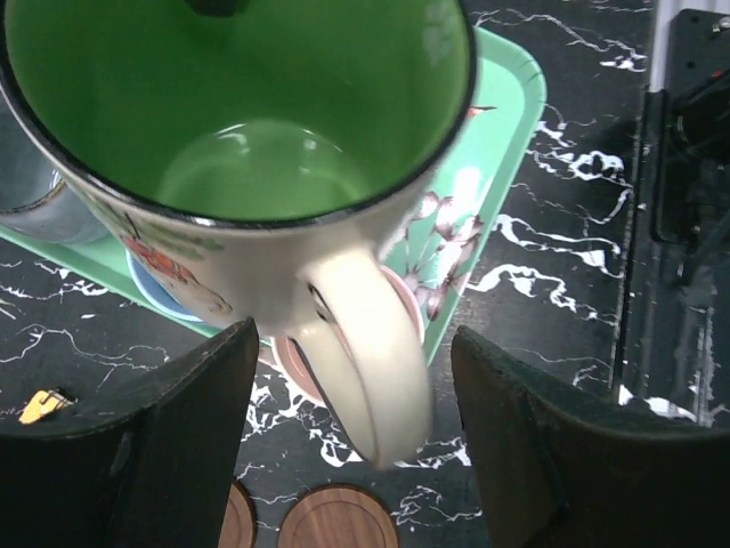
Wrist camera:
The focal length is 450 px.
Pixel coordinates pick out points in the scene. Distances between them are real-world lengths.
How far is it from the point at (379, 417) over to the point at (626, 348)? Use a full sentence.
A straight line from the point at (379, 417) to the point at (626, 348) would be 0.327m long.
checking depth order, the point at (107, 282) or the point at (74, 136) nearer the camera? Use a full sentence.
Of the point at (107, 282) and the point at (74, 136), the shallower in depth is the point at (74, 136).
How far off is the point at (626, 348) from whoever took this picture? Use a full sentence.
The camera is separated from the point at (626, 348) by 0.351m.
